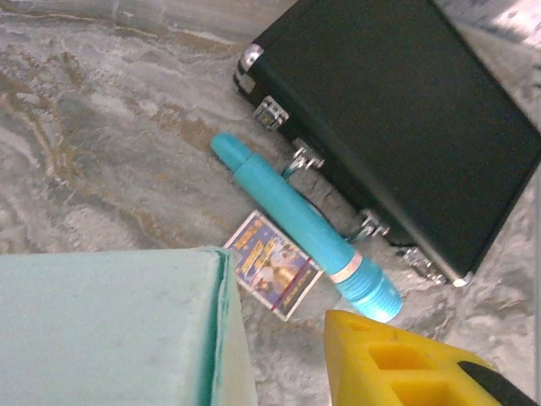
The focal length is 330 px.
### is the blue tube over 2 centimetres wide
yep

